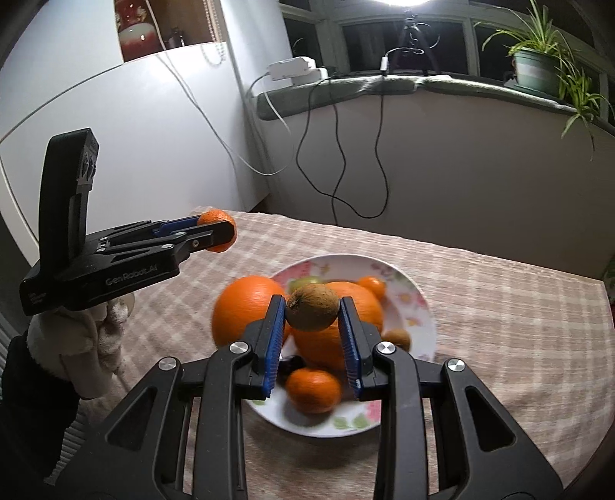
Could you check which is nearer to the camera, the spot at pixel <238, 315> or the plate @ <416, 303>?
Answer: spot at pixel <238, 315>
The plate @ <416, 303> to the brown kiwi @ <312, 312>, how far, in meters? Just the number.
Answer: 0.125
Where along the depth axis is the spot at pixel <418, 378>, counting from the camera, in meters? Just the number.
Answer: 0.061
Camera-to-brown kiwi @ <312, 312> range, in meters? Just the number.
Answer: 0.108
